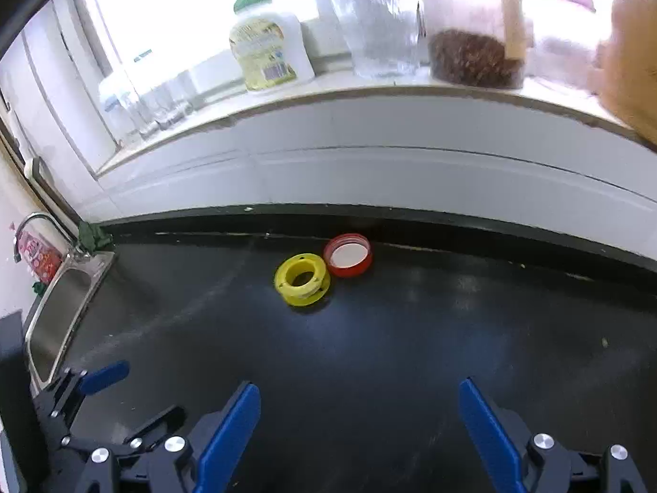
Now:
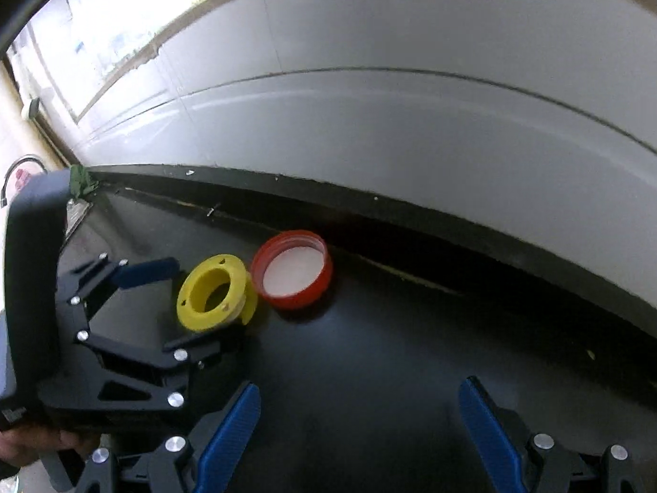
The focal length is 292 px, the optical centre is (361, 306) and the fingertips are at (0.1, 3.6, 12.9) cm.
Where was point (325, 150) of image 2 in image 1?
[361, 187]
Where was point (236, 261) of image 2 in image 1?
[313, 255]
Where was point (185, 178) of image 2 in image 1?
[244, 213]
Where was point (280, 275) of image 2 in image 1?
[342, 259]
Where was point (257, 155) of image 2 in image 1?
[312, 193]
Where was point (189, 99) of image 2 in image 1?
[258, 157]
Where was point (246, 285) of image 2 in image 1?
[325, 266]
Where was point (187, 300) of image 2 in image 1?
[284, 283]
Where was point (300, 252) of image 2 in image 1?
[350, 246]
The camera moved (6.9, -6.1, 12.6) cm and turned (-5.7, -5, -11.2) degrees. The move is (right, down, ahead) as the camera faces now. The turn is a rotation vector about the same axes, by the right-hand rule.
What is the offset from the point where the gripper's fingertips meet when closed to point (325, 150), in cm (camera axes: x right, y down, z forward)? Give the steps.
In image 1: (361, 187)
Lens distortion: too large to triangulate
Depth ≈ 13.8 cm
Right of the camera ≈ -1.9 cm
Down from the camera ≈ -8.3 cm
From the fingertips = (right, down, depth) - fingertips = (-1.9, -8.3, 13.8) - (0.1, 3.6, 12.9) = (-2.0, -11.9, 0.9) cm
Would the fingertips close on that exact spot? no
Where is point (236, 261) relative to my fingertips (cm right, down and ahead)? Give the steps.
In image 1: (313, 255)
Lens distortion: small
With the camera's turn undone = (313, 255) rotated by (5.7, 5, 11.2) degrees = (352, 219)
Shift in x = 352 - 236 = 116 px
Pixels from centre = 352 - 361 = -9 px
Depth = (focal length × move right - pixels from centre × move ahead) / shift = (292 × 6.9 - (-9) × 12.6) / 116 = (2014.8 - (-113.4)) / 116 = 2128.2 / 116 = 18.3 cm
Right of the camera ≈ -8.5 cm
Down from the camera ≈ -3.1 cm
From the fingertips = (right, down, depth) - fingertips = (-8.5, -3.1, 18.3) - (0.1, 3.6, 12.9) = (-8.6, -6.7, 5.4) cm
Would the fingertips close on that exact spot? no
